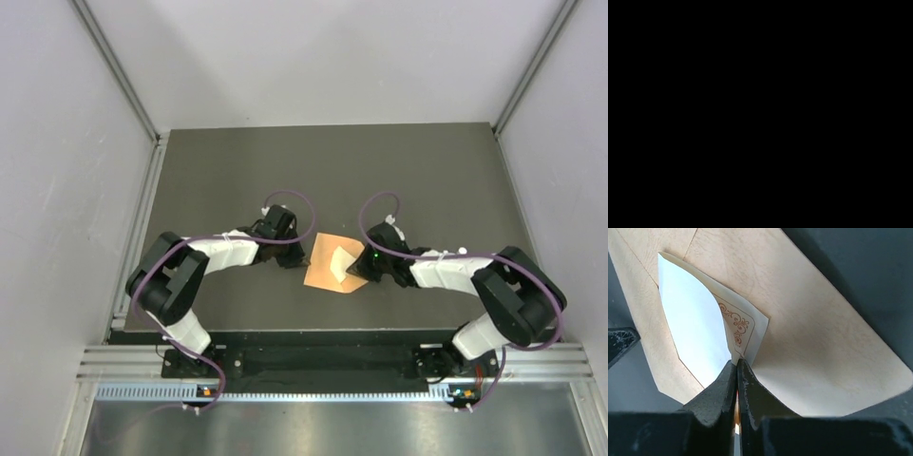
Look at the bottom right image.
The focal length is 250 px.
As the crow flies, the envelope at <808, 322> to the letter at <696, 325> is 7.3 centimeters.
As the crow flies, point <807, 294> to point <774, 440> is 8.2 centimeters.
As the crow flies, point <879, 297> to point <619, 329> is 18.7 centimeters.
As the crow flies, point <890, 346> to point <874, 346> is 0.6 centimeters.
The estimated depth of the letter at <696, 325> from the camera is 15.3 centimeters.
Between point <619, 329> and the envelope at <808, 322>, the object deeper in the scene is point <619, 329>.
